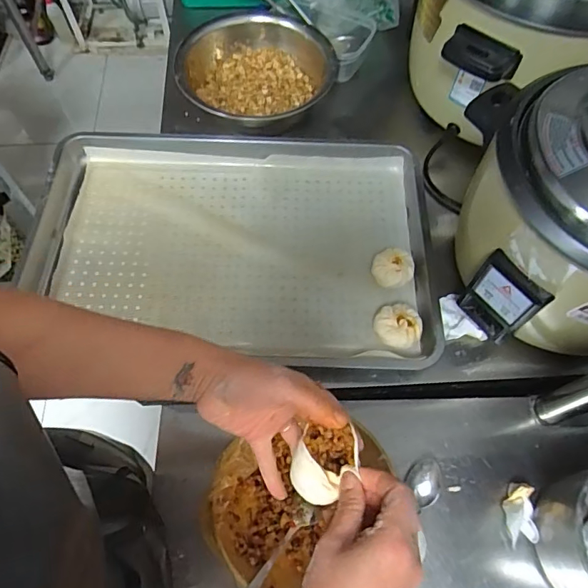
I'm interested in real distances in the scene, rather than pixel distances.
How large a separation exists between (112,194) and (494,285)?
605mm

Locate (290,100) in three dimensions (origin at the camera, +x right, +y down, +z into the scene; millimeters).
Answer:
(-6, -347, 818)

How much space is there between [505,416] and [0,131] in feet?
7.080

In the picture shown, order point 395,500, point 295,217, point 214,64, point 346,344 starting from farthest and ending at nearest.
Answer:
point 214,64 > point 295,217 > point 346,344 > point 395,500

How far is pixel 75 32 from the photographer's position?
6.894ft

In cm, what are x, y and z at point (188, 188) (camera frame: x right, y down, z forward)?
(-17.9, -17.9, 77.1)

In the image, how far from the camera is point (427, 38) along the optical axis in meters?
0.718

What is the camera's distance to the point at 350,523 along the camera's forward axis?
342 mm

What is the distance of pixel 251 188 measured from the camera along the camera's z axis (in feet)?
2.524

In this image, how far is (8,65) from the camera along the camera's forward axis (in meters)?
2.040

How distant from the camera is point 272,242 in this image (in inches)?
28.57

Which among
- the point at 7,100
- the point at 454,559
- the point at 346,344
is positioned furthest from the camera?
the point at 7,100

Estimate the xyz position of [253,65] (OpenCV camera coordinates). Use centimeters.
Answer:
(-7.6, -42.9, 85.6)

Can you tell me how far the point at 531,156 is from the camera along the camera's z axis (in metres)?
0.480

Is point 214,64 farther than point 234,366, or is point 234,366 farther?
point 214,64

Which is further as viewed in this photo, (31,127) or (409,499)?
(31,127)

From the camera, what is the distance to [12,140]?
191.1 centimetres

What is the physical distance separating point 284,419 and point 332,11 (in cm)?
84.1

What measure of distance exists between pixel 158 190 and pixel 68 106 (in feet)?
5.547

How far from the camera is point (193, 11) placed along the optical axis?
991mm

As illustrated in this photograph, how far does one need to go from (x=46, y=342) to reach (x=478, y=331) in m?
0.536

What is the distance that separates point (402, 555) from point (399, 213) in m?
0.544
